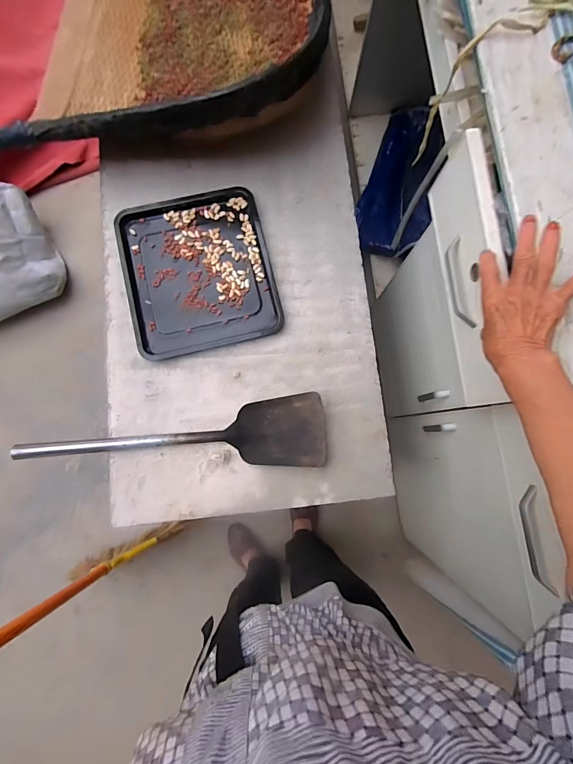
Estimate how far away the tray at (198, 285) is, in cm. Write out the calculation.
Edge pixels: (184, 196), (216, 348)
Real span ≈ 28.9 cm
Span in pixels = √((216 − 184)² + (348 − 196)²) = 155 px
Focal length ≈ 360 px
Depth = focal length × real span / span in pixels = 360 × 28.9 / 155 = 67.1 cm
